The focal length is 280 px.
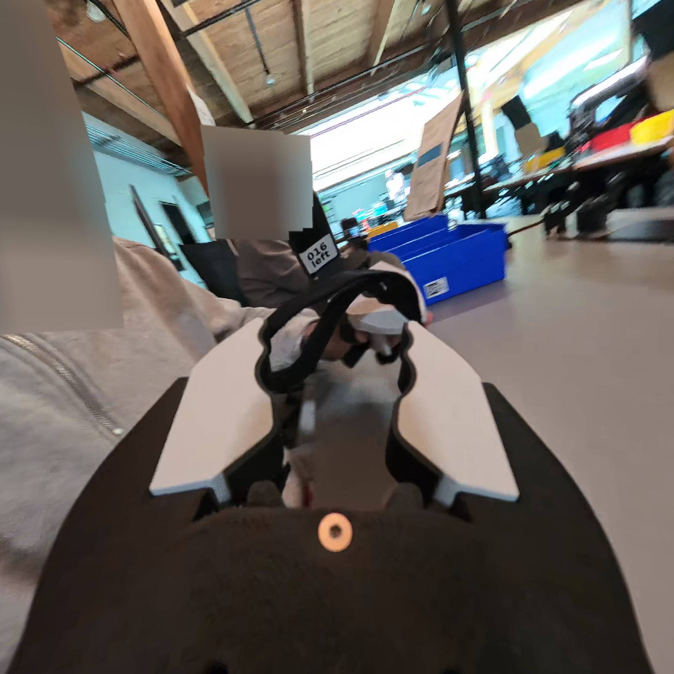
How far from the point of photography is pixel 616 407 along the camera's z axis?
0.743 ft

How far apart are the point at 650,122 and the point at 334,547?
254.9cm

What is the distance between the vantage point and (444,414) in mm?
80

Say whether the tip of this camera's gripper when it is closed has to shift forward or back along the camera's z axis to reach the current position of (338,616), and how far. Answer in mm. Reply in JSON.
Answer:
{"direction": "back", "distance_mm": 104}

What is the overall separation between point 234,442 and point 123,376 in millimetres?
251

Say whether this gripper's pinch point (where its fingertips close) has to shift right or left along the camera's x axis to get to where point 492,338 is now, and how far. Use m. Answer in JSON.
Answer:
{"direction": "right", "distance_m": 0.209}

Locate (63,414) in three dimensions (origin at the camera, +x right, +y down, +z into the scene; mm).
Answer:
(-193, 55, 199)

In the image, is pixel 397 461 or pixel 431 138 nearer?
pixel 397 461

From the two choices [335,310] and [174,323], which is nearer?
[335,310]

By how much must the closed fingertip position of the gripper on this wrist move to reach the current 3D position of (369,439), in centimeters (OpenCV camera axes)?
(3.4, 11.3, 14.7)

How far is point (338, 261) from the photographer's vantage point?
1.013 feet

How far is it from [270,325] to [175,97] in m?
2.202

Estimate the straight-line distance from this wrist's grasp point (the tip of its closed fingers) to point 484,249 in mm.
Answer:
482

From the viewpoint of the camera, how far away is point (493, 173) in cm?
485.1

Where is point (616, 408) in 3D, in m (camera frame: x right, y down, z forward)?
(0.223, 0.057, 0.226)

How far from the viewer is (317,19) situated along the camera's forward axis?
3.773m

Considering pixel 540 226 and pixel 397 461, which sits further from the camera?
pixel 540 226

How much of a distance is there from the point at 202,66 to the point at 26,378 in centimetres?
536.8

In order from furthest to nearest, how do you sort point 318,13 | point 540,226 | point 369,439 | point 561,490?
1. point 318,13
2. point 540,226
3. point 369,439
4. point 561,490

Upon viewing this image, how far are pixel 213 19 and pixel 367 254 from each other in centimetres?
401.8

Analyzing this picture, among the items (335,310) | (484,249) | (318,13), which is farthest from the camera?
(318,13)

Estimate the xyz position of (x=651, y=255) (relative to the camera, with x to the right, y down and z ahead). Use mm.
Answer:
(471, -122, 424)

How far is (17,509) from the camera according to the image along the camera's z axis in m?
0.159

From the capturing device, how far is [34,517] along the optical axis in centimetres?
16.3

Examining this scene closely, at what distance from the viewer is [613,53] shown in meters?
4.651

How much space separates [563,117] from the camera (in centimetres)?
481.4

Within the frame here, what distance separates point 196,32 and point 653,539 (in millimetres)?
4299
